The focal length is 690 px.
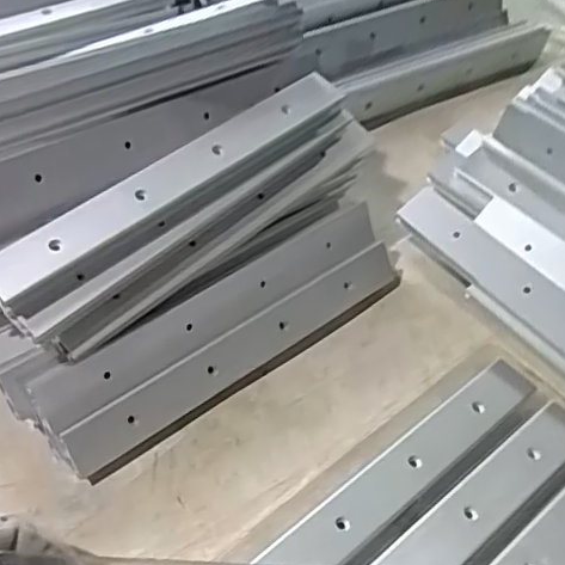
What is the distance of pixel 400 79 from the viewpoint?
611 mm

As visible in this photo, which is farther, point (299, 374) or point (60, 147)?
point (299, 374)

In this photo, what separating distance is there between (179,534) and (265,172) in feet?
0.716

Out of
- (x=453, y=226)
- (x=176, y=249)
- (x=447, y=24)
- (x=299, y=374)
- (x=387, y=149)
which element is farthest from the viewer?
(x=447, y=24)

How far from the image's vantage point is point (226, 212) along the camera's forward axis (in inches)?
16.29

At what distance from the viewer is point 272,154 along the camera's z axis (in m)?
0.434

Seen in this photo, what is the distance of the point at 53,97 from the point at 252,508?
0.247 m

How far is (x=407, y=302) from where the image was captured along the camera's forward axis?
0.495 meters

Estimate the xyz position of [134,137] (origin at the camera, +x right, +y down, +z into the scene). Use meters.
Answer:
(-0.084, -0.080, 0.394)

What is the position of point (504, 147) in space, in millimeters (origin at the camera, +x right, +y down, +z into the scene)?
(147, -88, 524)

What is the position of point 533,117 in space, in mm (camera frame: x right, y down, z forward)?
(161, -104, 513)

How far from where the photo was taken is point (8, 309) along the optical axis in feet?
1.097

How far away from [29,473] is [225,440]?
115mm

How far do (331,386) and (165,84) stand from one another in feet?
0.674

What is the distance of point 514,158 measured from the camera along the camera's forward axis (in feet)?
1.713

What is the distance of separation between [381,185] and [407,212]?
0.190ft

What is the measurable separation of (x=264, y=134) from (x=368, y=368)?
0.520 ft

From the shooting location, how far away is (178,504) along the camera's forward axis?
364mm

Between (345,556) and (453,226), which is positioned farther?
(453,226)

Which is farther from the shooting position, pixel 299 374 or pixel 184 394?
pixel 299 374

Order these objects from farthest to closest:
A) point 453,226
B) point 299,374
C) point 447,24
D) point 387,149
1. point 447,24
2. point 387,149
3. point 453,226
4. point 299,374

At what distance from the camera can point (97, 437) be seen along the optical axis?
362 mm

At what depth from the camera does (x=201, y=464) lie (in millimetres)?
382
